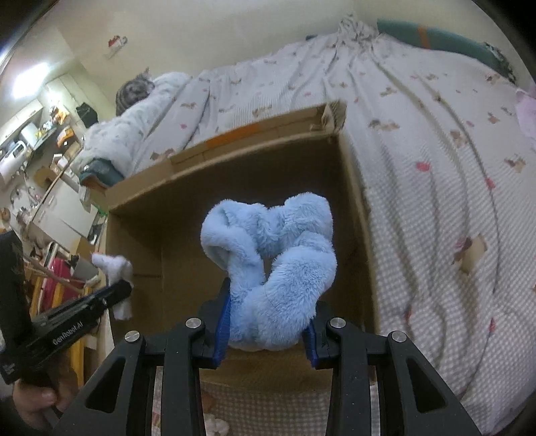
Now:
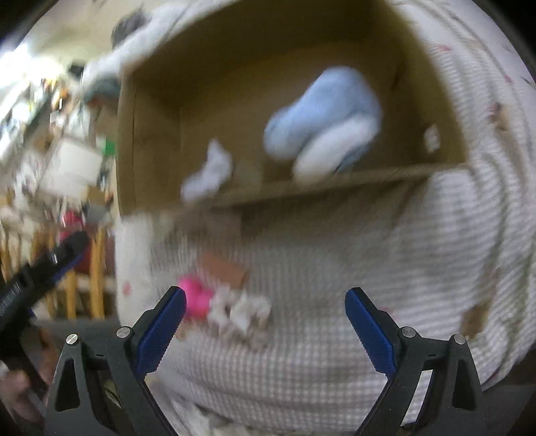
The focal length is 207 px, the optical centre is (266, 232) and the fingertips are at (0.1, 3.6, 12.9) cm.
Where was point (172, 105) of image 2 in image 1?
[154, 237]
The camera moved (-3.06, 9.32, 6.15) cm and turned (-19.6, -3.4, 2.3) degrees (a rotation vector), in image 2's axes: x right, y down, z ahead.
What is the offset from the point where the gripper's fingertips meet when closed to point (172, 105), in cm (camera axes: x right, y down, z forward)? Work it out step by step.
Same point in image 1: (154, 237)
Lens distortion: too large to triangulate
Depth ≈ 22.1 cm
Right of the camera ≈ -12.9 cm
Down from the camera ≈ -17.4 cm
Offset = (right, down, depth) - fingertips = (-12.9, -17.4, 22.1) - (0.1, 3.6, 12.9) = (-13.0, -21.0, 9.2) cm
Between the fingers? no
